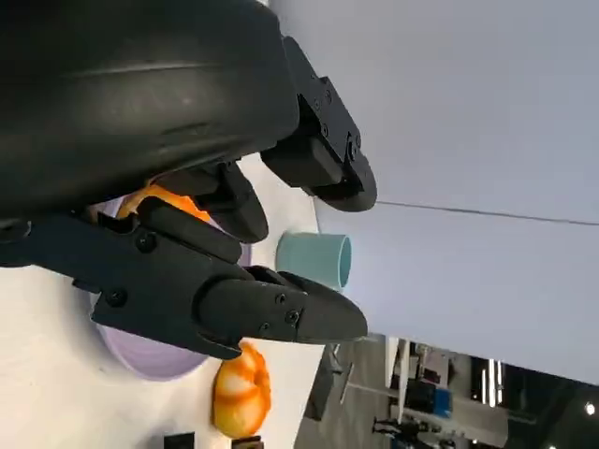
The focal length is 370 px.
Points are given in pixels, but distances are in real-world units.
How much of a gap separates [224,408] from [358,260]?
38.7cm

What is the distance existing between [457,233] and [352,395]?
3.368m

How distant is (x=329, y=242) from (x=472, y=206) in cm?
21.6

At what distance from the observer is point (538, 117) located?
16.84 inches

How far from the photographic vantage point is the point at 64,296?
0.237 metres

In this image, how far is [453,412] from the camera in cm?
381.8

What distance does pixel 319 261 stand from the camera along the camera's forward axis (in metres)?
0.508

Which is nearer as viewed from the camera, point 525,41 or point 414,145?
point 525,41

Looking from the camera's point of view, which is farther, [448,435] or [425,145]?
[448,435]

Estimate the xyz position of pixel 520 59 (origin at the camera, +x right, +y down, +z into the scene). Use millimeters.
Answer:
(238, -184, 401)

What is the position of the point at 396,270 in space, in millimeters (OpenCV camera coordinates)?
(168, 83, 677)

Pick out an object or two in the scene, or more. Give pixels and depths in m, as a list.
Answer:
- table bread [241,402]: 0.394 m
- mug [318,260]: 0.509 m
- plate [149,355]: 0.299 m

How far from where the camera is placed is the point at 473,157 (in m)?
0.492

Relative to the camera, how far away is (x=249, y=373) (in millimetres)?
415

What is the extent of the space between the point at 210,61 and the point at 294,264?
467 mm

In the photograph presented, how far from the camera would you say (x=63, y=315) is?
0.779 feet

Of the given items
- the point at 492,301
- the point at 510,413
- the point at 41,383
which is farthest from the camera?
the point at 510,413

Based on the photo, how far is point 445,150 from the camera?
1.646 feet
